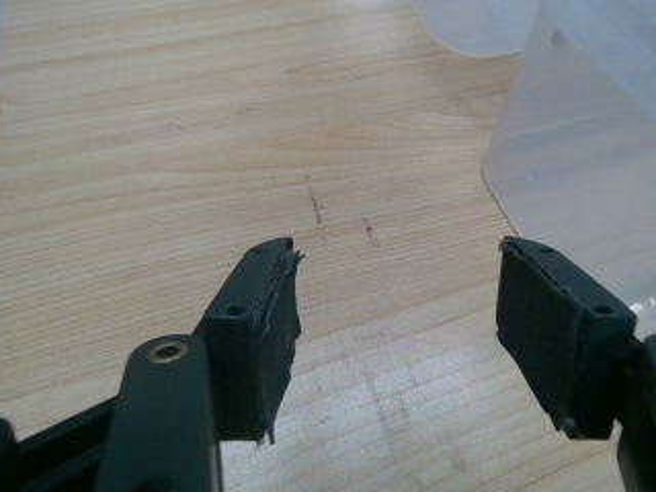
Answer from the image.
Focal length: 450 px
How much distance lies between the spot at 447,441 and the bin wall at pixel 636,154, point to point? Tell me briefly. About 0.114 m.
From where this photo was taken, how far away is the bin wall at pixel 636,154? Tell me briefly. 0.131 m, roughly.
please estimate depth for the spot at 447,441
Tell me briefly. Approximately 0.157 m.
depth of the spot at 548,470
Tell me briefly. Estimated at 0.151 m.
